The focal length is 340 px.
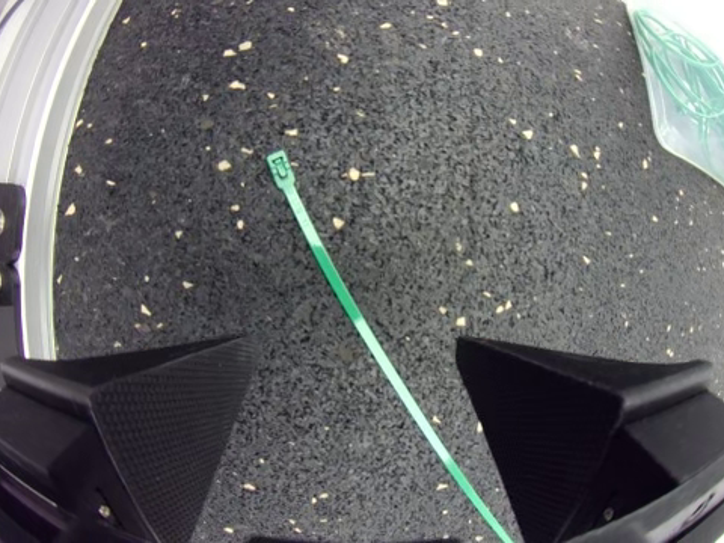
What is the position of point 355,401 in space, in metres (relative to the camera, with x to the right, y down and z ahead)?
(-0.003, 0.060, 0.149)

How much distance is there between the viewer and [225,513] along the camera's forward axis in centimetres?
14.7

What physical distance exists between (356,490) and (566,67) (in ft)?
0.86

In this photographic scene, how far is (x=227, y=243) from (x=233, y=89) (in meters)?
0.07

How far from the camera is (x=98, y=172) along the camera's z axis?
0.421 ft

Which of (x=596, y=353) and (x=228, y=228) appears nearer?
(x=228, y=228)

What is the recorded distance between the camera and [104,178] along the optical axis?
129 millimetres

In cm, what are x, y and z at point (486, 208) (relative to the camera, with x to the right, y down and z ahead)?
(5.7, -2.8, 14.8)

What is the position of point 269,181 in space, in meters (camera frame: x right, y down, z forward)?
(-0.039, -0.038, 0.138)

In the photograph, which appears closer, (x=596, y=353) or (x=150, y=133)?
(x=150, y=133)

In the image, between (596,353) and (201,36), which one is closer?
(201,36)

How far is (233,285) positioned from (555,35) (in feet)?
0.75

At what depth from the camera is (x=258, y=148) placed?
5.38 inches

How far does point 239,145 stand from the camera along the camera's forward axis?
0.445 ft

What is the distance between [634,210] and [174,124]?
25.7cm

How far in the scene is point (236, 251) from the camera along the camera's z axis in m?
0.14

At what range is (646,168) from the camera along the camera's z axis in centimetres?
15.8

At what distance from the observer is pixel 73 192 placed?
0.13 m

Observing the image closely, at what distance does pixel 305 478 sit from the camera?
0.15 meters

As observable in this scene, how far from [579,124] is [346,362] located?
0.18m

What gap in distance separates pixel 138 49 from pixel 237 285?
0.464 ft
